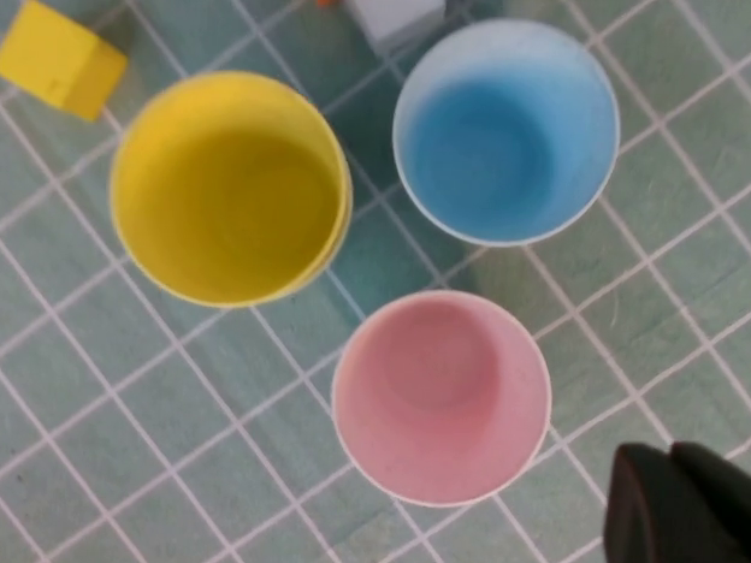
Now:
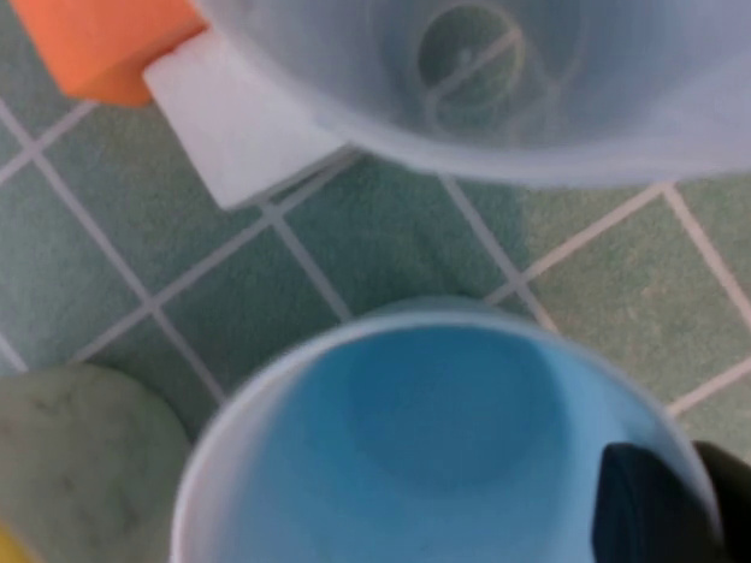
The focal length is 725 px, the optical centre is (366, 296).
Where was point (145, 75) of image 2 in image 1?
out of view
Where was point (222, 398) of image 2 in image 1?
[358, 169]
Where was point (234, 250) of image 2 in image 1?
[368, 82]
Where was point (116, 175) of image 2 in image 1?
[305, 41]
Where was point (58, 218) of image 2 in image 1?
[271, 66]
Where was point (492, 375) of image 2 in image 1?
[509, 149]
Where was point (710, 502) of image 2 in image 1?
on the gripper
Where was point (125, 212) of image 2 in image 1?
[309, 61]
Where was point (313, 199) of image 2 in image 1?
[412, 52]
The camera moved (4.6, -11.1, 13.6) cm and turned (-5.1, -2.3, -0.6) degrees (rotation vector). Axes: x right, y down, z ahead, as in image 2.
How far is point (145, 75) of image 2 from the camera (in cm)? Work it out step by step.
Match in image 1: out of view, so can't triangulate
Estimated depth ≈ 14.7 cm
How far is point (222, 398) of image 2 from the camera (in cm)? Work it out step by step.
Match in image 1: (358, 169)
Lens distortion: small
Without the rotation = (358, 169) rotated by (5.1, 2.3, 0.6) degrees = (389, 101)
Shift in y = 101 - 398 = -297 px
Pixels from centre = 101 - 296 = -195 px
Depth = (focal length × move down - pixels from centre × move ahead) / shift = (725 × (-11.1) - (-195) × 13.6) / (-297) = (-8047.5 - (-2652)) / (-297) = -5395.5 / (-297) = 18.2 cm
